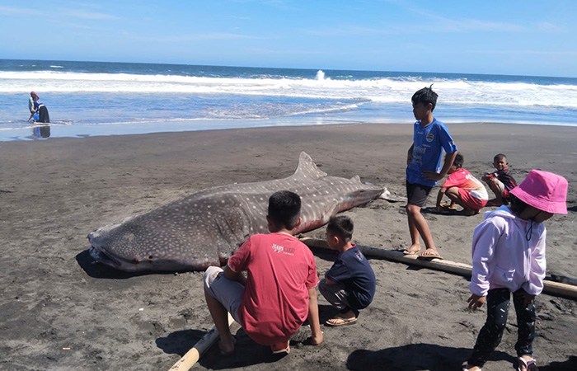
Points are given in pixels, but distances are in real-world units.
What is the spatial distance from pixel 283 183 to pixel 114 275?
2935 mm

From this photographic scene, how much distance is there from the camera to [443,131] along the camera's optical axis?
5223mm

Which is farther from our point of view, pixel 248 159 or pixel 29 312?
pixel 248 159

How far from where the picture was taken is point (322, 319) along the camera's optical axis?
4.12 meters

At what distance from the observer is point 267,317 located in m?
3.21

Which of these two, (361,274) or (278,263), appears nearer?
(278,263)

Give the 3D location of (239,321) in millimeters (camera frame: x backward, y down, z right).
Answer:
(-3311, 989, -355)

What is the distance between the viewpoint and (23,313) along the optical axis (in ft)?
13.5

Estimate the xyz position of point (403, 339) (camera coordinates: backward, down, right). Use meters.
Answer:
(-3.75, 1.26, 0.94)

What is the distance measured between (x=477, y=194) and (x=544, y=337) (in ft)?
12.0

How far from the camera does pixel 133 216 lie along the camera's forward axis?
564 cm

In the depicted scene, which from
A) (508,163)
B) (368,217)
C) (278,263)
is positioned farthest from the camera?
(508,163)

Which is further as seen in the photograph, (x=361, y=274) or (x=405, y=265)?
(x=405, y=265)

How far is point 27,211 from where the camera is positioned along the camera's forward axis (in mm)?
6965

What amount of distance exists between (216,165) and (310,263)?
303 inches

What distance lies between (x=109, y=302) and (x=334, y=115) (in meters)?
19.8

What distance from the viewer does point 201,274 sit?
5.09m

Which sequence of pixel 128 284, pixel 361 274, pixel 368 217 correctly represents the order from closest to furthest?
pixel 361 274 → pixel 128 284 → pixel 368 217

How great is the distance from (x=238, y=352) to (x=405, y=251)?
2643 millimetres

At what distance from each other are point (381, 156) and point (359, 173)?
90.7 inches

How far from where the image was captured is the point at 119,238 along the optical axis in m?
5.02

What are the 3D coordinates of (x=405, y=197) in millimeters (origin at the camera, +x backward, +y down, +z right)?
(-8367, 219, 2136)

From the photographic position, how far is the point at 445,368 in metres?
3.37
